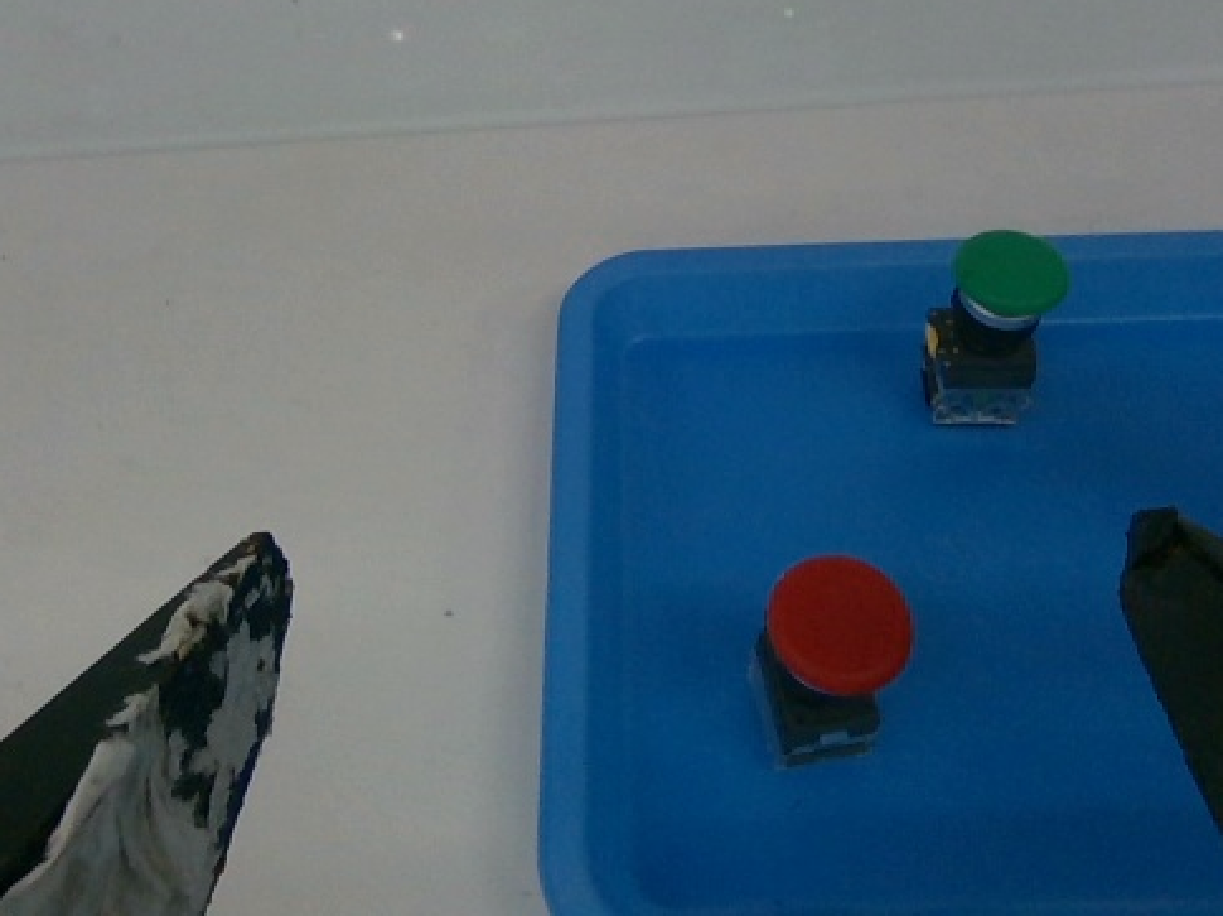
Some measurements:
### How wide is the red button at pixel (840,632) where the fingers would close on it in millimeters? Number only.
37

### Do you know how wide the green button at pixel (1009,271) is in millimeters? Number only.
38

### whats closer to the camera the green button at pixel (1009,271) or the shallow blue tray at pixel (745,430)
green button

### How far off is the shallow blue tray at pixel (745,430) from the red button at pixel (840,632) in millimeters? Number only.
136

